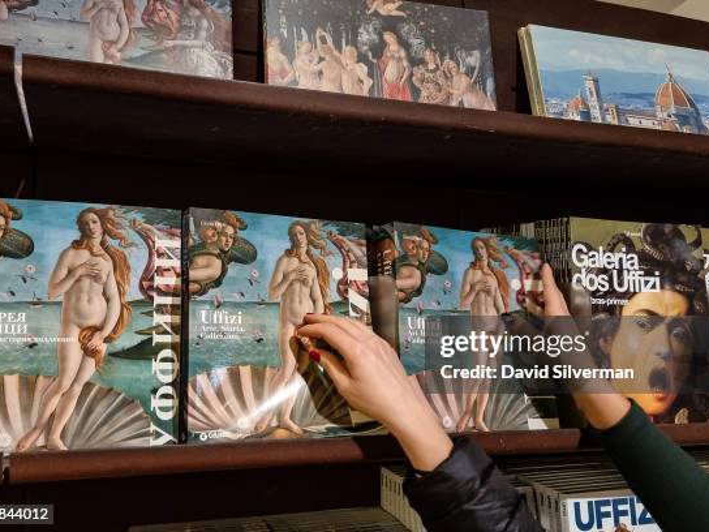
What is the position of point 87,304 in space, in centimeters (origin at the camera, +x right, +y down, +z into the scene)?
(-35, 5, 92)

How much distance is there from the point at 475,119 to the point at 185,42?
0.45 m

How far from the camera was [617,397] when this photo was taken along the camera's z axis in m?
1.05

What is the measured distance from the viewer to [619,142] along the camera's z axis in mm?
1050

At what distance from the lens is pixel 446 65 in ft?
3.99

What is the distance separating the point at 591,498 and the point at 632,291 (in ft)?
1.11

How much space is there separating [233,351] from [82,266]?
23 cm

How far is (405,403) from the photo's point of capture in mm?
906

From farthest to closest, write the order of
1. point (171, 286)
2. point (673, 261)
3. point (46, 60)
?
point (673, 261) > point (171, 286) > point (46, 60)

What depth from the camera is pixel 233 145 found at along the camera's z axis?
1093 mm

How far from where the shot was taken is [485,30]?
1.27m

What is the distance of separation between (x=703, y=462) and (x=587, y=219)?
48cm

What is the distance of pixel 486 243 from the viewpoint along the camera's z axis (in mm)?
1154

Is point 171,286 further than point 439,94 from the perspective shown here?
No

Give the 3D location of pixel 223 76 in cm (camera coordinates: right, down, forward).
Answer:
(-20, -29, 108)

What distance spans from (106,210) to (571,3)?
3.66 ft

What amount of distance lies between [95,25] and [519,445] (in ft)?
2.79

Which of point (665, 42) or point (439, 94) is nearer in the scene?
point (439, 94)

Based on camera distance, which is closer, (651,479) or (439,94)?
(651,479)

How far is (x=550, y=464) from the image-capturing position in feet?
4.03

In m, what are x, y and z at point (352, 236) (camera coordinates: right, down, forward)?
(0.00, -0.05, 1.09)

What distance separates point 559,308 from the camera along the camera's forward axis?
1121 mm

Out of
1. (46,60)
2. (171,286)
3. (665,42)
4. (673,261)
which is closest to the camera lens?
(46,60)
